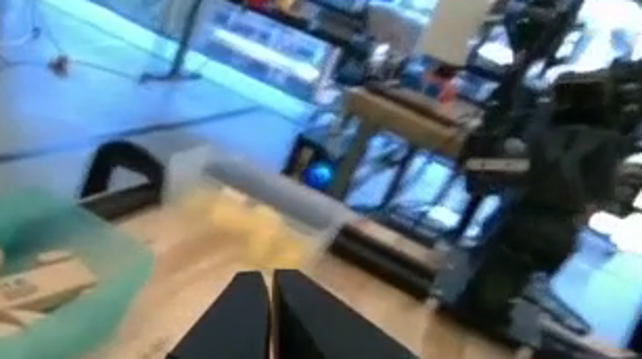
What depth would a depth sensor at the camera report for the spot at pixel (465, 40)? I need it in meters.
about 2.42 metres
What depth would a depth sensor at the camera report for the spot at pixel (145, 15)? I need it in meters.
about 5.00 metres
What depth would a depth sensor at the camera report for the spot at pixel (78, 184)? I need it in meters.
about 2.69 metres
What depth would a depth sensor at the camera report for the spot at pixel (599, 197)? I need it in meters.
about 0.59 metres
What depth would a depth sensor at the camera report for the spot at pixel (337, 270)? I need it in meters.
about 0.78 metres
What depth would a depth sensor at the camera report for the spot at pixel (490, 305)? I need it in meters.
about 0.79 metres
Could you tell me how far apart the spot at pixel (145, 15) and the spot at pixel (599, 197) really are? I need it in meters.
about 4.84 metres
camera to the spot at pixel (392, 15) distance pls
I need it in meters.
about 4.50 metres
